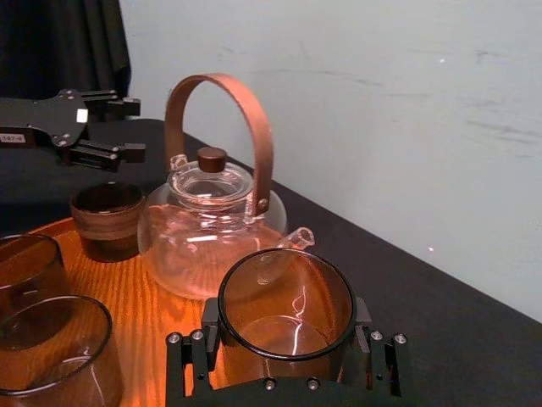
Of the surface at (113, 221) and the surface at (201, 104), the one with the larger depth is the surface at (201, 104).
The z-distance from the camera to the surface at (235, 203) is 28.1 centimetres.
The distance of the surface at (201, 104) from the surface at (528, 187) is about 57.0 centimetres.
